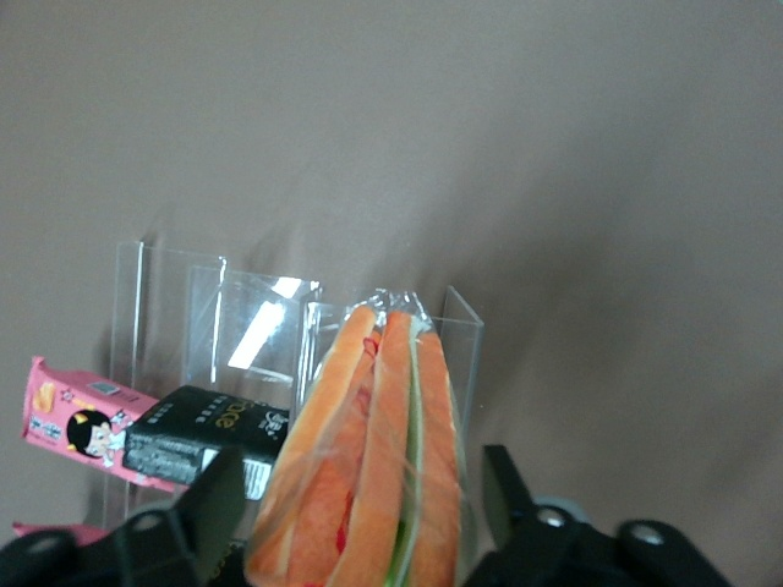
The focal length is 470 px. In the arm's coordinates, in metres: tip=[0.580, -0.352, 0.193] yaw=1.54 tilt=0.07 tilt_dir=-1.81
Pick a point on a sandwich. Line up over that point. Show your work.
Sandwich: at (379, 465)
Going straight down, the gripper lands at: (367, 456)
Error right in the image: about 0.007 m
Error up in the image: about 0.008 m
Image right, in the arm's axes = (cos(yaw), sin(yaw)) = (cos(1.54), sin(1.54)) = (0.031, 1.000)
Image up, in the arm's axes = (-sin(yaw), cos(yaw)) = (-1.000, 0.031)
Move = error right * image right + error up * image up = 0.007 * (0.031, 1.000) + 0.008 * (-1.000, 0.031) = (-0.008, 0.007) m
New position = tip + move = (0.580, -0.352) + (-0.008, 0.007) = (0.572, -0.345) m
Length of the move = sqrt((-0.008)^2 + 0.007^2) = 0.011 m
Lined up before moving (within 0.02 m)? 0.011 < 0.02, so yes
